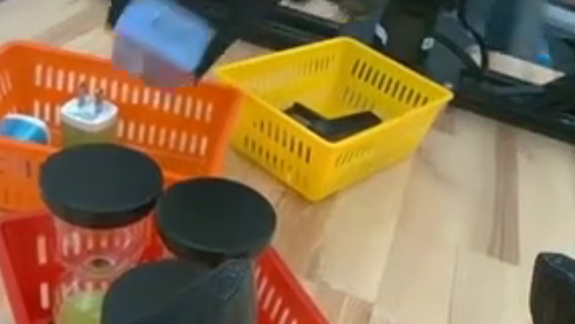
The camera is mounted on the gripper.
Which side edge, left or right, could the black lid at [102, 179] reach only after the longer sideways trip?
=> Right.
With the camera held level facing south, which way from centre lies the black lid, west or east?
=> East.
